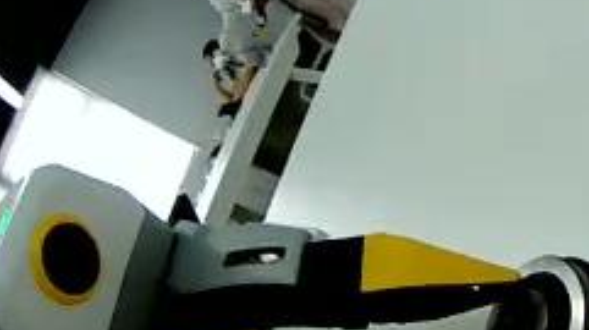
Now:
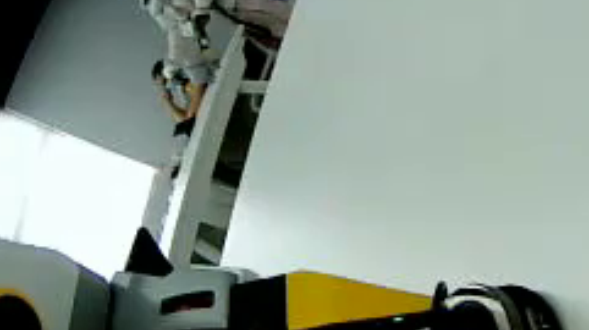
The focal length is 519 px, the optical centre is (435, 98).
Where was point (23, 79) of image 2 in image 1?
[72, 43]
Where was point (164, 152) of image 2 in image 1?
[206, 131]
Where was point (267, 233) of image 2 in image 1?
[312, 211]
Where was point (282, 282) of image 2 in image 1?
[359, 243]
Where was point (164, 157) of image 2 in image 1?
[206, 136]
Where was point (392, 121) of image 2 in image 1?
[460, 104]
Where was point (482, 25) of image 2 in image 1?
[563, 14]
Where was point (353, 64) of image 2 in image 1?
[420, 50]
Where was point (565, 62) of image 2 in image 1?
out of view
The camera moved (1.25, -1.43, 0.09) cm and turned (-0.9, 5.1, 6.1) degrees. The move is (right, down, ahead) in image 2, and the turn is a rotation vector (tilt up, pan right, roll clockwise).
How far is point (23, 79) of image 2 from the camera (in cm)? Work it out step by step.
In image 1: (72, 43)
Lens distortion: too large to triangulate
Depth by eye ~ 325.9 cm
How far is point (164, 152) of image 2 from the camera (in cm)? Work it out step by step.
In image 1: (206, 131)
Lens distortion: too large to triangulate
Depth by eye ~ 371.8 cm
